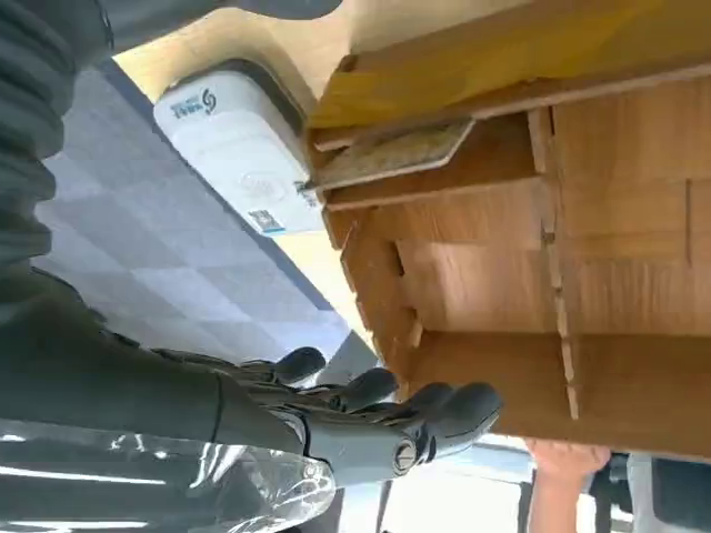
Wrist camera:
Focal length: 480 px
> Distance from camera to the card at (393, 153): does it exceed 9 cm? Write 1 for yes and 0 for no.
1
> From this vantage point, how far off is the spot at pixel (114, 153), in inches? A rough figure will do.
68 in
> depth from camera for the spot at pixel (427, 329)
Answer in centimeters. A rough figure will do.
31 cm
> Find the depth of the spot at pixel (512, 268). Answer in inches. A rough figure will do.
10 in
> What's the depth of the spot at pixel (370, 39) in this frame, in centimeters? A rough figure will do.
24 cm
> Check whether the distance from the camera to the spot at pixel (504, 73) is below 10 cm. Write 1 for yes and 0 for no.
0
